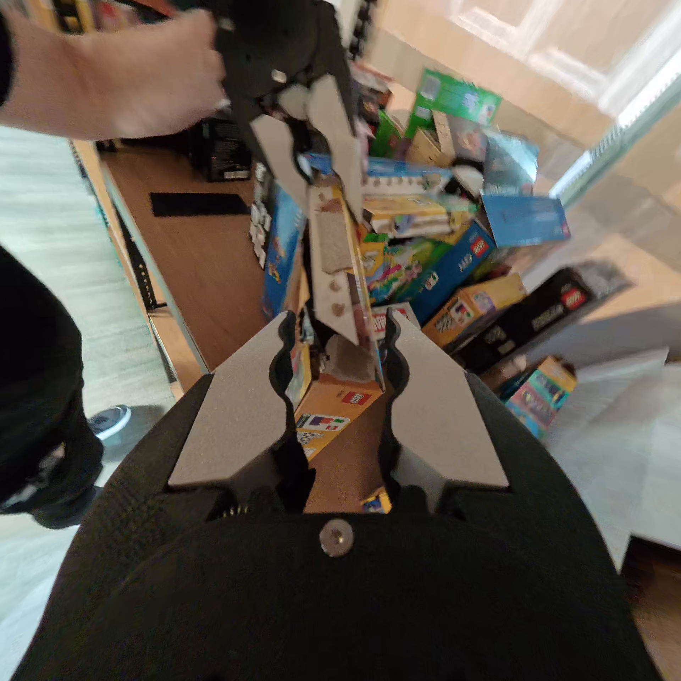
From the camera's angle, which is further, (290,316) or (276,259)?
(276,259)

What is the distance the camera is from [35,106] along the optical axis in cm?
29.6

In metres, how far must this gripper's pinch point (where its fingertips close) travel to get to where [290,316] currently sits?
0.04

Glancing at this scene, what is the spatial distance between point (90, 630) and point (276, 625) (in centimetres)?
2.6

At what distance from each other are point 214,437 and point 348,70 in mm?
246

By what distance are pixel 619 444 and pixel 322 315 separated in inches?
13.87

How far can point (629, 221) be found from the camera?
19.51 inches

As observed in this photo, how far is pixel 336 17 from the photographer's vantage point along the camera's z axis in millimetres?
183

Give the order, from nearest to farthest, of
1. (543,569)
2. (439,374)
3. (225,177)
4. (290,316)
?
(543,569)
(439,374)
(290,316)
(225,177)

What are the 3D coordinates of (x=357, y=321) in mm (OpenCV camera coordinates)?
(11, -11, 176)

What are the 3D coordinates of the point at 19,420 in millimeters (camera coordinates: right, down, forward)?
(-415, 103, 369)

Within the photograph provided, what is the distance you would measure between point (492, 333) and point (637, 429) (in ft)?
0.68

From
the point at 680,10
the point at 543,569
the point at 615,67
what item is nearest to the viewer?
the point at 543,569

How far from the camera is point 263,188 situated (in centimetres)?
47.6

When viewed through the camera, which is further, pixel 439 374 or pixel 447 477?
pixel 439 374

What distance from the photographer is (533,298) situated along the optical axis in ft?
1.35

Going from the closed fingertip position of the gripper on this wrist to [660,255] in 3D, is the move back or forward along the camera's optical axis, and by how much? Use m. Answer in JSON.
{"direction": "forward", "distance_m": 0.329}

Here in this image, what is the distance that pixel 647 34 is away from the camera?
1.370 ft

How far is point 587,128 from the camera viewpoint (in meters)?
0.50

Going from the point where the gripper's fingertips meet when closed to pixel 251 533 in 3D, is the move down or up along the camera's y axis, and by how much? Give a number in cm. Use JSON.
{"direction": "down", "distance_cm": 4.8}

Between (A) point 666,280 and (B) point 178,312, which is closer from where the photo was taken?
(B) point 178,312

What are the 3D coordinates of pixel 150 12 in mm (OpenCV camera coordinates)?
(-332, -573, 500)

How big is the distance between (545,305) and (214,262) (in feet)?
1.80

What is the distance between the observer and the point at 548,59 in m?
0.50

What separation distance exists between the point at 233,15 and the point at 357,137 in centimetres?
10.5

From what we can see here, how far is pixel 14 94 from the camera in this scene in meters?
0.28

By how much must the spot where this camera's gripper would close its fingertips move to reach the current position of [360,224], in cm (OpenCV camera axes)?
(1.9, -9.8, 12.6)
